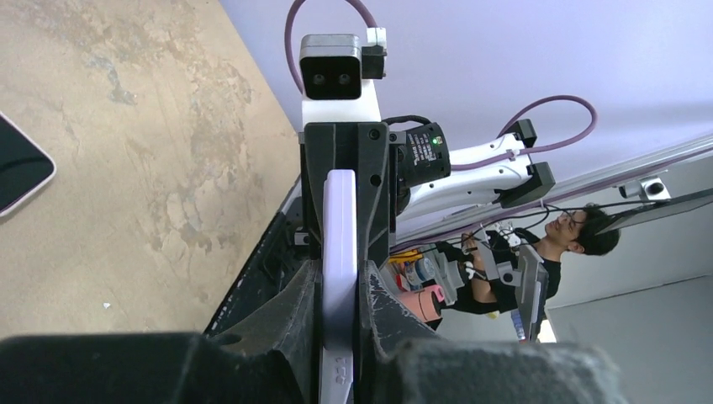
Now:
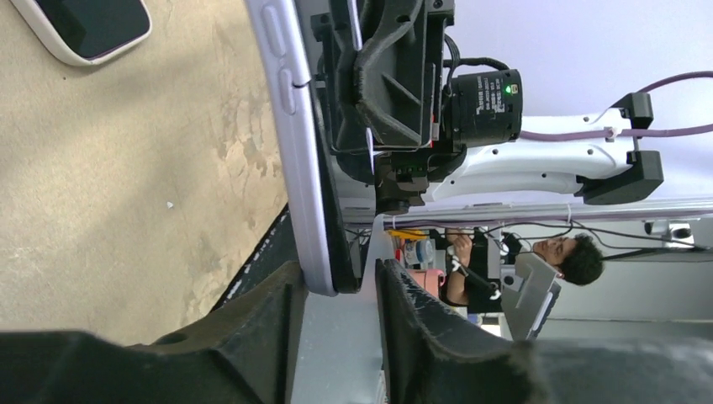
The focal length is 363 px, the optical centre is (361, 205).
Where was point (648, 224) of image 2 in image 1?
[621, 188]
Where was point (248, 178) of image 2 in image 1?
[191, 259]
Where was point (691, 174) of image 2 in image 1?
[642, 131]
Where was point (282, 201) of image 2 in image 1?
[235, 268]
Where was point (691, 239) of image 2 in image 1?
[665, 192]
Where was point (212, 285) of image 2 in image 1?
hidden
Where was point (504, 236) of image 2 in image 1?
[490, 235]
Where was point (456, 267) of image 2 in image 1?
[471, 274]
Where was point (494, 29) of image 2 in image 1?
[409, 54]
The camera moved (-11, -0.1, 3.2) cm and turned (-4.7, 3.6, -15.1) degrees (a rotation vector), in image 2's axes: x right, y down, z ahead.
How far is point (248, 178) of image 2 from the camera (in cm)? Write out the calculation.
Match in image 1: (191, 259)
Lens distortion: small
Without the rotation = (191, 259) rotated by (4.7, -3.6, 15.1) degrees = (159, 180)
Parallax in x = 159 − 248 = -89 px
Pixels from centre = 159 − 361 = -202 px
Depth = (focal length × move right − pixels from centre × move ahead) ÷ parallax = (363 × (-11) − (-202) × 3.2) ÷ (-89) = (-3993 − (-646.4)) ÷ (-89) = -3346.6 ÷ (-89) = 37.6 cm
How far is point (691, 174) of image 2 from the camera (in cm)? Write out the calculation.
Match in image 1: (642, 131)
Lens distortion: small
Without the rotation = (642, 131) rotated by (4.7, -3.6, 15.1) degrees = (623, 175)
Parallax in x = 623 − 691 = -68 px
Pixels from centre = 623 − 361 = 262 px
Depth = (focal length × move right − pixels from centre × move ahead) ÷ parallax = (363 × (-11) − 262 × 3.2) ÷ (-68) = (-3993 − 838.4) ÷ (-68) = -4831.4 ÷ (-68) = 71.0 cm
